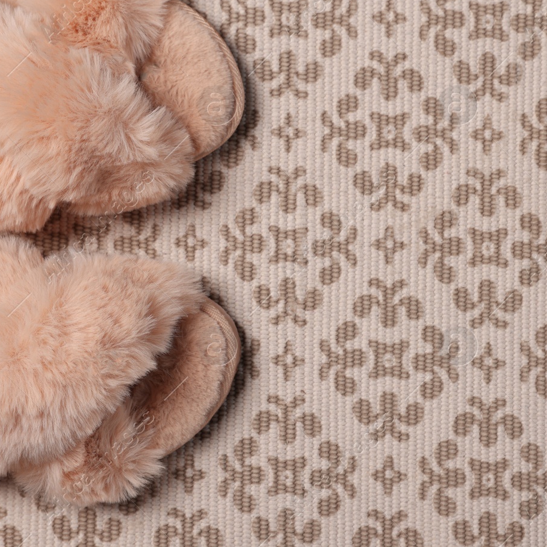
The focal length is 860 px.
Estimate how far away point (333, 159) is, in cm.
42.9
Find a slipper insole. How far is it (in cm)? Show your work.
Pixel: (195, 78)
Edges: (168, 3), (218, 145)
Apparent span = sqrt((218 - 168)^2 + (145 - 3)^2) = 151 px
Actual span: about 7.3 cm
Depth = focal length * actual span / apparent span = 860 * 7.3 / 151 = 41.6 cm
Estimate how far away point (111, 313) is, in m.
0.37
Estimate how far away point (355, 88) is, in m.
0.43
